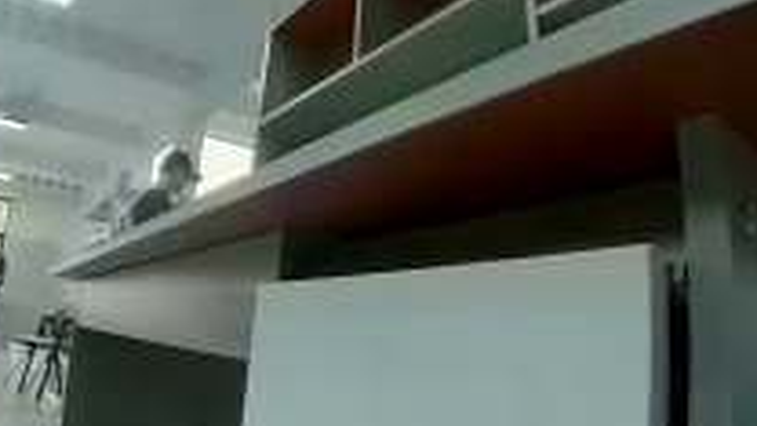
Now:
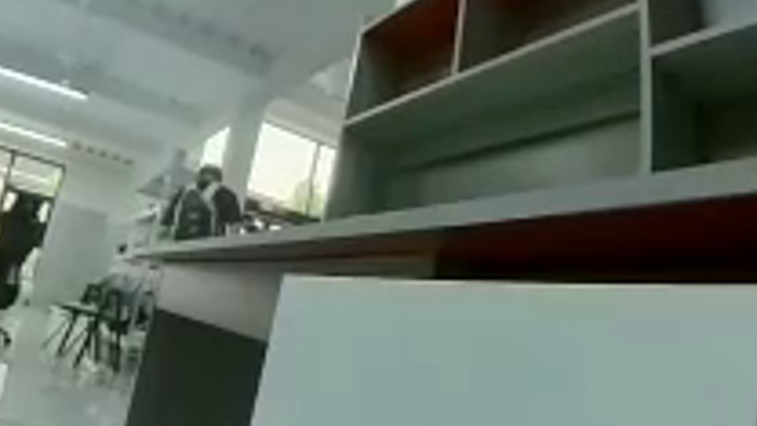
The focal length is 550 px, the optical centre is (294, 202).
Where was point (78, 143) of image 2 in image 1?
[22, 175]
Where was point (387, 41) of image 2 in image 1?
[298, 36]
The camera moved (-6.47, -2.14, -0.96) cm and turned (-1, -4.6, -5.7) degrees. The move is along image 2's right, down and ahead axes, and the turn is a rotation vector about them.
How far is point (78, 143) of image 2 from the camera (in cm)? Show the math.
Same point in image 1: (22, 175)
Lens distortion: too large to triangulate
Depth by eye: about 487.4 cm
